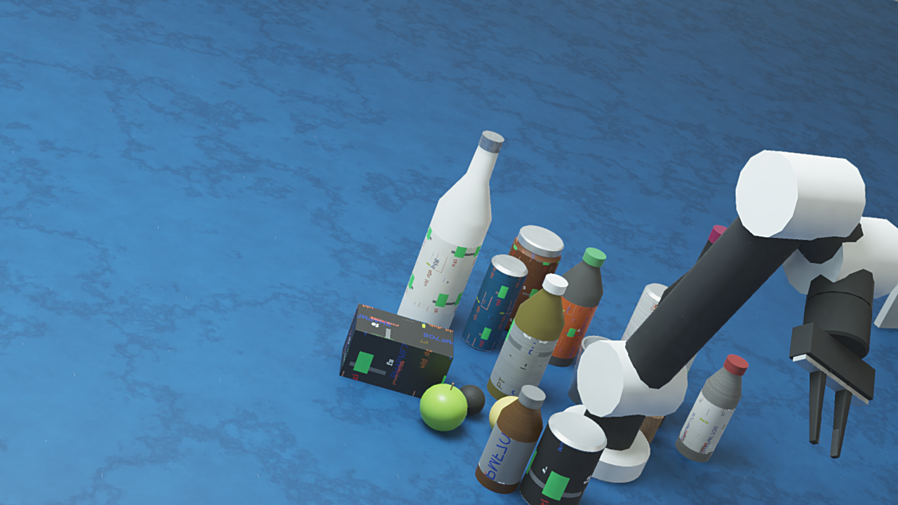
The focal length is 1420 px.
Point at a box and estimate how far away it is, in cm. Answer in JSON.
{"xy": [396, 352], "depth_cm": 180.7}
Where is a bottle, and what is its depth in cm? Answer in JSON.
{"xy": [530, 341], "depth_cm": 185.0}
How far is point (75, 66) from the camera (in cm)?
236.1
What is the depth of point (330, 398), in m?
1.773
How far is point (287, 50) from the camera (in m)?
2.738
